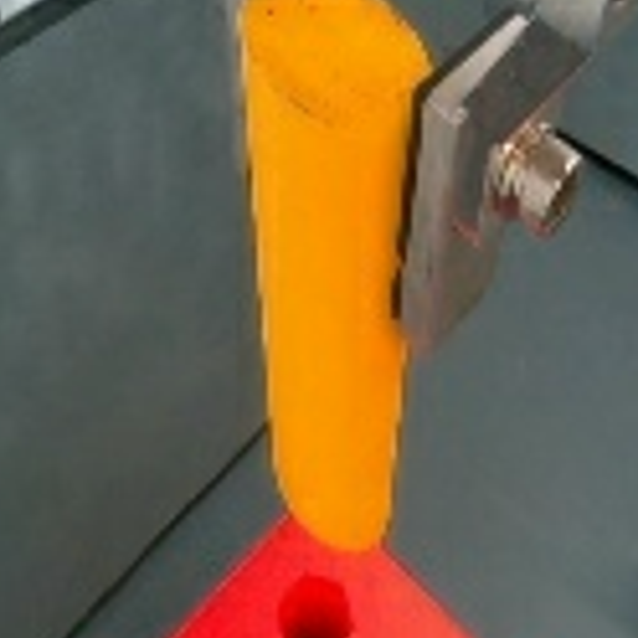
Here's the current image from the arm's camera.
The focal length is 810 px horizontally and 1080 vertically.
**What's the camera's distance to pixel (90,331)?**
Around 42.9 centimetres

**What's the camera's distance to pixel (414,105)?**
Around 11.7 centimetres

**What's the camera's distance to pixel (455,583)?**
Around 43.6 centimetres

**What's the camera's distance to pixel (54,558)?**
Around 41.0 centimetres

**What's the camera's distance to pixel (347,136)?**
Around 11.7 centimetres

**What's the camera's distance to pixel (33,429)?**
Around 40.9 centimetres

